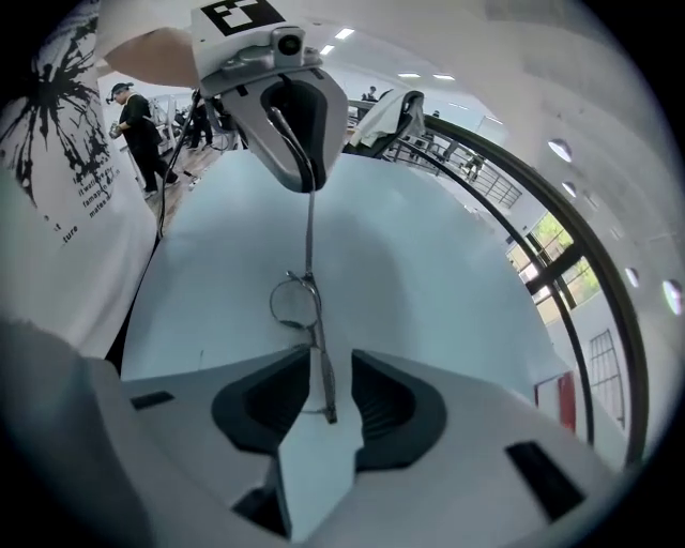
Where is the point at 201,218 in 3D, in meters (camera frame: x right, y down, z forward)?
(-0.226, -0.090, 0.219)

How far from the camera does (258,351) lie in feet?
0.459

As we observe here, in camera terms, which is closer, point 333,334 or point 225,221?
point 333,334

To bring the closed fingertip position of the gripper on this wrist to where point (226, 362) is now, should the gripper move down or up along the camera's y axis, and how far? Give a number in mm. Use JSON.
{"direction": "down", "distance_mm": 34}

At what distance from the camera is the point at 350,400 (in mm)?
129

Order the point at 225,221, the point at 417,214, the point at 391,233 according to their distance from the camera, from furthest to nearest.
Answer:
the point at 417,214, the point at 391,233, the point at 225,221

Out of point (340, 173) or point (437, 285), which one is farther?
point (340, 173)

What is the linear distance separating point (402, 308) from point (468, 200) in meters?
5.144

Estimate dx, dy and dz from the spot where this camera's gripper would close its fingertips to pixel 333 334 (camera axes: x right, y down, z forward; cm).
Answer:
(0.4, 1.3, 5.8)

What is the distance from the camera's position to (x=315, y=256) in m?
0.219

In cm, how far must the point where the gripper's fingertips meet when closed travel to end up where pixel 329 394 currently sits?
6.5

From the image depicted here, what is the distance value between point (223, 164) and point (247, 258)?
36.8 cm

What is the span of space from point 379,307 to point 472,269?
0.825 ft

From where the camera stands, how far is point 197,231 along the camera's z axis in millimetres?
203

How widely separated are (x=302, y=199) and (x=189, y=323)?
269 millimetres

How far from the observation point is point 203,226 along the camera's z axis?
0.693 feet

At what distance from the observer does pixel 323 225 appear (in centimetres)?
26.0

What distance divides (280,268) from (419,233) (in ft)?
0.887

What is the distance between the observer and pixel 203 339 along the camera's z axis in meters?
0.132

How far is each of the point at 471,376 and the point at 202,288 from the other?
35.7cm

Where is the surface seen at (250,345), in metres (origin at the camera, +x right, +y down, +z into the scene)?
(-0.084, 0.072, 0.141)

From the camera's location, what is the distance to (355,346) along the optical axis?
6.35 inches

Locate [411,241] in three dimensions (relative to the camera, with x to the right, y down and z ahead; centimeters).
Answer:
(14.1, -5.8, 28.2)

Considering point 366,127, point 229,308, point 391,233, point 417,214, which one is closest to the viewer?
point 229,308

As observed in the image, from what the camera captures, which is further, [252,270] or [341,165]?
[341,165]

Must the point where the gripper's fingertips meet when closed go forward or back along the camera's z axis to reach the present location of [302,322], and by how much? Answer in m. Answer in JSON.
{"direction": "forward", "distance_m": 0.058}

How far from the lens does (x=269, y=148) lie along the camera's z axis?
0.088 metres
